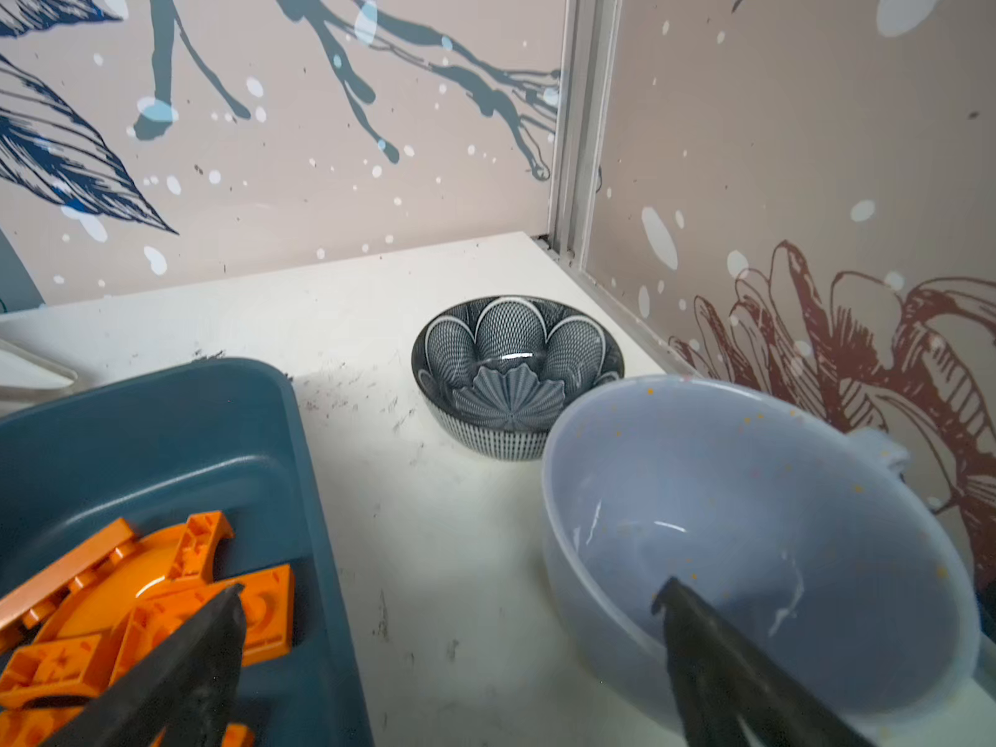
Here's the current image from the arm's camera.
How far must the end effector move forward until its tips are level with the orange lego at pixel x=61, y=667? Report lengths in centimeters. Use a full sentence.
The approach-axis offset between the TCP and the orange lego at pixel x=61, y=667 is 3.0 cm.

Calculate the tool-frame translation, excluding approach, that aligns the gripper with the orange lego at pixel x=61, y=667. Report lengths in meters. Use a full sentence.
The in-plane displacement from the gripper axis to the orange lego at pixel x=61, y=667 amounts to 0.143 m to the left and 0.074 m down.

